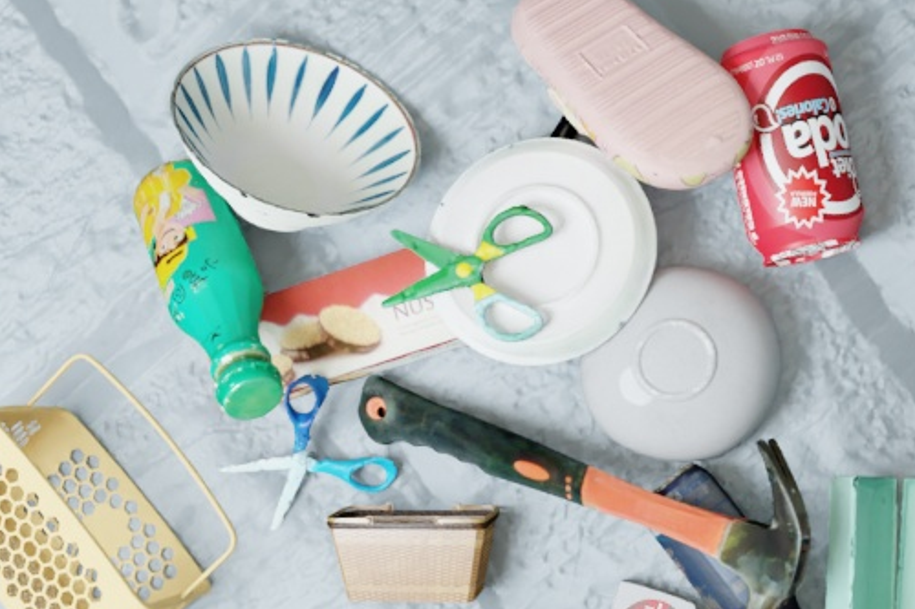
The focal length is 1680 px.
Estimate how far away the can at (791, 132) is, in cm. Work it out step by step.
Edge pixels: (765, 33), (815, 260)
Actual size ≈ 15.2 cm
Size in pixels = √((815 − 765)² + (260 − 33)²) = 232 px
Distance from the camera = focal length × actual size / size in pixels = 1680 × 15.2 / 232 = 110.1 cm
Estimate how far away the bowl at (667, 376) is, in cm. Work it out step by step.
Edge pixels: (580, 363), (780, 363)
Actual size ≈ 13.3 cm
Size in pixels = 780 − 580 = 200 px
Distance from the camera = focal length × actual size / size in pixels = 1680 × 13.3 / 200 = 111.7 cm
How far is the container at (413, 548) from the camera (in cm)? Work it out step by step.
Edge pixels: (331, 538), (493, 537)
Actual size ≈ 11.2 cm
Size in pixels = √((493 − 331)² + (538 − 537)²) = 162 px
Distance from the camera = focal length × actual size / size in pixels = 1680 × 11.2 / 162 = 116.1 cm
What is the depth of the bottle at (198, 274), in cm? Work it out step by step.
Edge pixels: (164, 163), (262, 416)
Actual size ≈ 18.8 cm
Size in pixels = √((262 − 164)² + (416 − 163)²) = 271 px
Distance from the camera = focal length × actual size / size in pixels = 1680 × 18.8 / 271 = 116.5 cm
